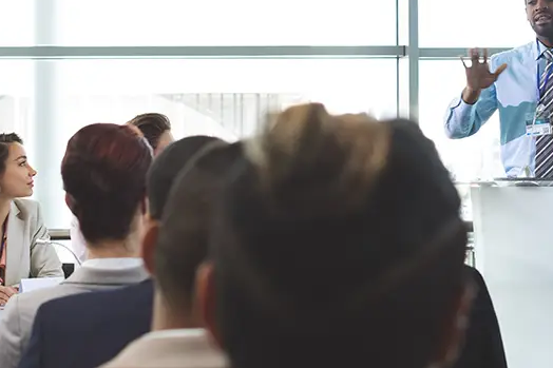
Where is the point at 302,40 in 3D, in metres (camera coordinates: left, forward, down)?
(-0.19, 8.40, -1.03)

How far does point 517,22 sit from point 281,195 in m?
8.00

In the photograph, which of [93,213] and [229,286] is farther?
[93,213]

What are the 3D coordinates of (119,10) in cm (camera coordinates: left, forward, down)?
(110, 825, -122)

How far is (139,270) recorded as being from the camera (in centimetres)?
253

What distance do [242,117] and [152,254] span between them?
682 centimetres

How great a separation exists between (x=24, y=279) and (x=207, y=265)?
4248 mm

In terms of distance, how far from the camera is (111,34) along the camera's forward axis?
825 cm

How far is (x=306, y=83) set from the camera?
27.9 ft

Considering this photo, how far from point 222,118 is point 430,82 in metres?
1.53

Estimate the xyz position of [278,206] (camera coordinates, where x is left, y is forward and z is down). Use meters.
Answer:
(0.00, 0.65, 0.01)

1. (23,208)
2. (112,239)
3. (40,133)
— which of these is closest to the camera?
(112,239)

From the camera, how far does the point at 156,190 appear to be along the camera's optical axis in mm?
2177

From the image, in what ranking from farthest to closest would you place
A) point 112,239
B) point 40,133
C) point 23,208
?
point 40,133
point 23,208
point 112,239

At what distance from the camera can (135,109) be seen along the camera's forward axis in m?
8.38

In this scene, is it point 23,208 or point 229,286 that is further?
point 23,208

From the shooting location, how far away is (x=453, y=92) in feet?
27.4

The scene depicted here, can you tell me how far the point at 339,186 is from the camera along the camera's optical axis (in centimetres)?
64

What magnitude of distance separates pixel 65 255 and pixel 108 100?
1144 mm

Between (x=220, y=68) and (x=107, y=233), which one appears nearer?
(x=107, y=233)

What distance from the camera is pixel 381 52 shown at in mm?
8389

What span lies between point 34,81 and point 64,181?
5.82 m

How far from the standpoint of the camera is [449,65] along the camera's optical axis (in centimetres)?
839
